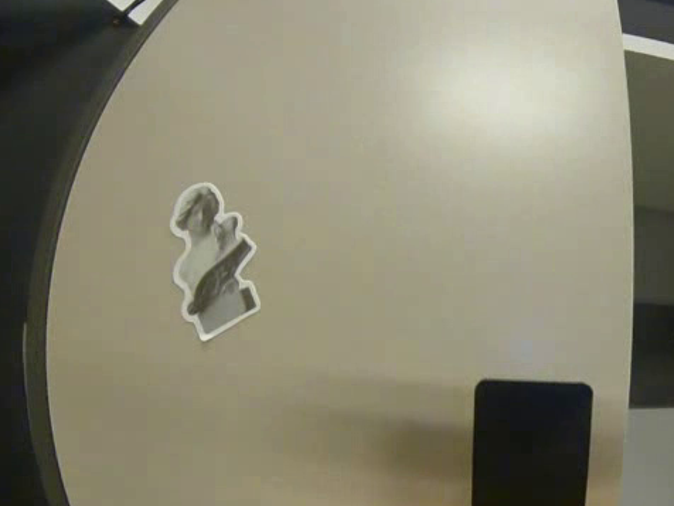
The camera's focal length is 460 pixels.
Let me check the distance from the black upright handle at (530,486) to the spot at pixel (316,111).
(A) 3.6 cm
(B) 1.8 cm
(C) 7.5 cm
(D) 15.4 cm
D
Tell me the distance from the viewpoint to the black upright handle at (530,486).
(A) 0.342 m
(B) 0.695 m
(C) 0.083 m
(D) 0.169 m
C
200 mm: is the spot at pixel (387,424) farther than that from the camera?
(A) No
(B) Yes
A
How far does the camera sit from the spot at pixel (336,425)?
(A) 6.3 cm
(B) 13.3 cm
B
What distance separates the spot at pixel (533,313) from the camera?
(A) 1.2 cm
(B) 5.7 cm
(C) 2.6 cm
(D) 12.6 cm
D
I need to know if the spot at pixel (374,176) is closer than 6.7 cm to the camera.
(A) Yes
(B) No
B
